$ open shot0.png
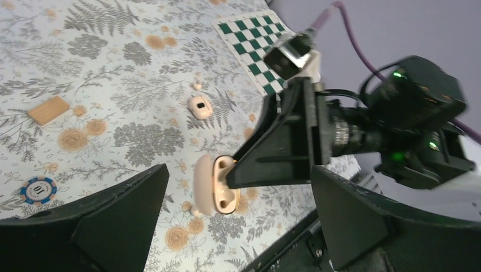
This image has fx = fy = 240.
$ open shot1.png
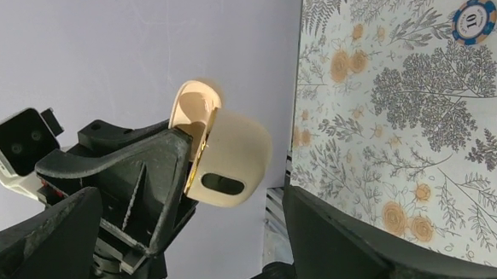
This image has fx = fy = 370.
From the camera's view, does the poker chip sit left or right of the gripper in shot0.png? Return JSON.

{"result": "left"}

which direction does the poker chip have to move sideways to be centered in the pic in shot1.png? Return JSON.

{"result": "left"}

